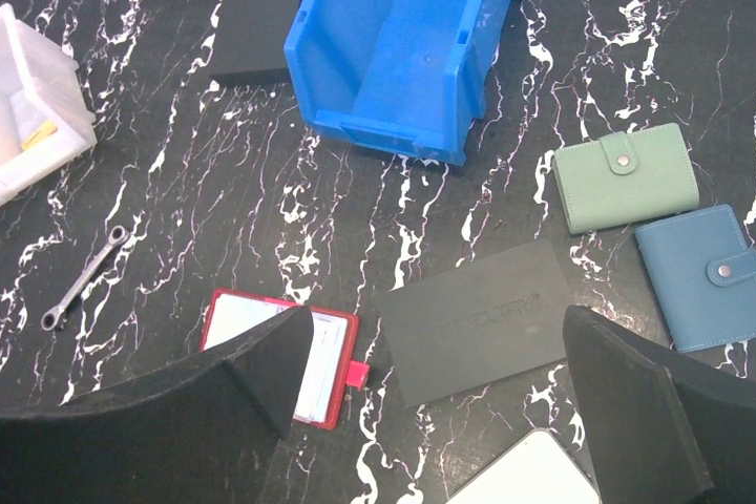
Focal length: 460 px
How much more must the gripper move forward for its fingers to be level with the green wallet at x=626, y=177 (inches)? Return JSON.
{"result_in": 8.3}
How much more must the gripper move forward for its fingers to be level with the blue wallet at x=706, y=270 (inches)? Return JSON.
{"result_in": 5.3}
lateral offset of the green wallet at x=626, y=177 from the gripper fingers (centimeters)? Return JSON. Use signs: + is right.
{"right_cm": 15.8}
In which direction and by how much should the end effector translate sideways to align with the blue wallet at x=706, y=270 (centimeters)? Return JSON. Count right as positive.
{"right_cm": 20.9}
